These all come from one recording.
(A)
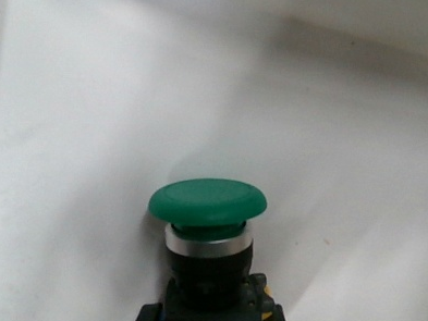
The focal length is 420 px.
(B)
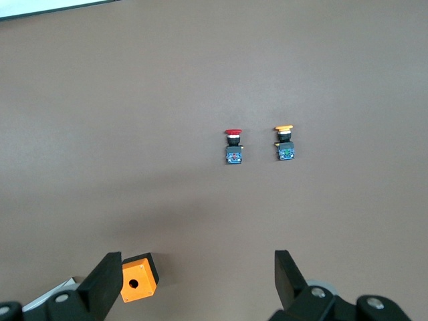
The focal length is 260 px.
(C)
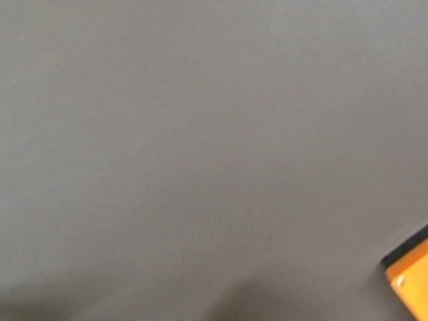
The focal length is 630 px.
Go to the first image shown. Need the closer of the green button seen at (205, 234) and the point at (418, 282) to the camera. Should be the green button seen at (205, 234).
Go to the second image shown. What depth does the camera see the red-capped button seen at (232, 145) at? The red-capped button seen at (232, 145) sits about 58.8 cm away.
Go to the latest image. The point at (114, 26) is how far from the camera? Somewhere near 58.3 cm.
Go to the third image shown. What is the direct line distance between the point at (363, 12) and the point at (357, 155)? The distance is about 13.0 cm.
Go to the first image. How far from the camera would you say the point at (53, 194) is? Roughly 14.6 cm.
